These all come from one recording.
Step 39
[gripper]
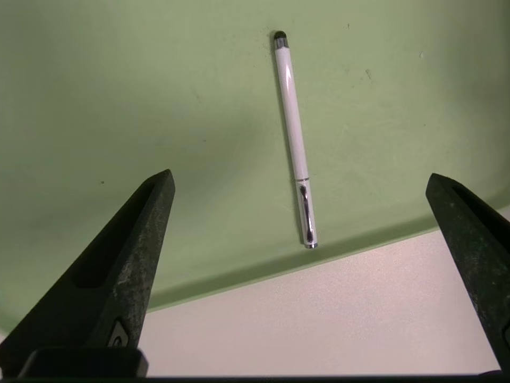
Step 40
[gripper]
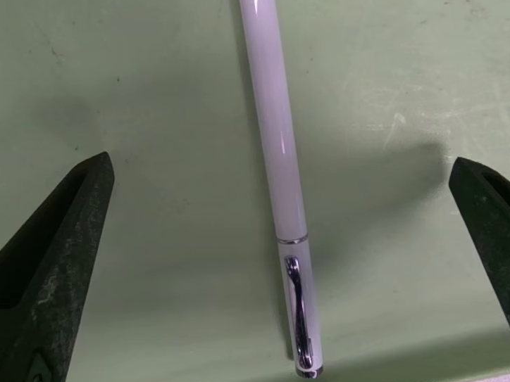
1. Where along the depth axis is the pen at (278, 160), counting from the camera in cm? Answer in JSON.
{"result_cm": 12}
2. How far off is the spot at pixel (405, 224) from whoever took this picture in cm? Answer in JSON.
{"result_cm": 14}
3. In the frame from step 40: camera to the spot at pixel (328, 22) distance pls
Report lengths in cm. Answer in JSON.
{"result_cm": 12}
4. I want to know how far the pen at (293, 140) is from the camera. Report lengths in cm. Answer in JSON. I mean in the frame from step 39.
{"result_cm": 22}
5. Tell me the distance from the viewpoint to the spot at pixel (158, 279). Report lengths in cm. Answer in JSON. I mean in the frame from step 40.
{"result_cm": 14}
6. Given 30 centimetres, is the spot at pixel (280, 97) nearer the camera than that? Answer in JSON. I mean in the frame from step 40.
{"result": true}
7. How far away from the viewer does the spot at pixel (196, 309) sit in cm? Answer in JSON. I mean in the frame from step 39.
{"result_cm": 24}
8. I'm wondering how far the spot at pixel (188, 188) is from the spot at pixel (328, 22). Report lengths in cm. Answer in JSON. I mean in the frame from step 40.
{"result_cm": 6}
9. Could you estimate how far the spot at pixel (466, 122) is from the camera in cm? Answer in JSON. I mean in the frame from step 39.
{"result_cm": 24}
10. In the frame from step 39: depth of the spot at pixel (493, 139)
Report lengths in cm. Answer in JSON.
{"result_cm": 24}
